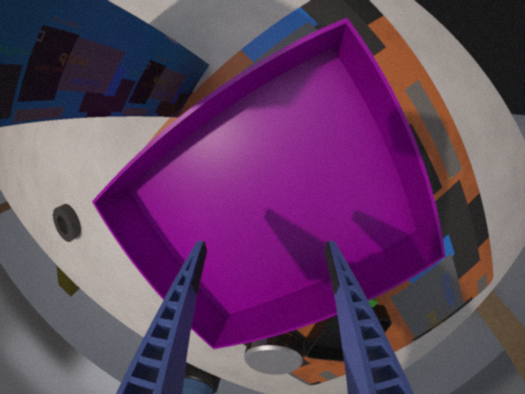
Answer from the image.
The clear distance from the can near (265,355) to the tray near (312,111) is 4.6 centimeters.
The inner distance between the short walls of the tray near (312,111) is 26.6 centimeters.
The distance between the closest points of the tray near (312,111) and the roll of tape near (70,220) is 13.5 centimeters.
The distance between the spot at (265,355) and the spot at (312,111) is 30.2 centimeters.
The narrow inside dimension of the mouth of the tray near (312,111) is 21.0 centimeters.
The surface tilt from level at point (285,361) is 0 deg.
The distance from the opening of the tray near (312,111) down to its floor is 5.7 centimeters.
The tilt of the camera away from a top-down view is 19 deg.
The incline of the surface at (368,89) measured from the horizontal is 90 deg.
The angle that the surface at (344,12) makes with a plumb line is 90 deg.
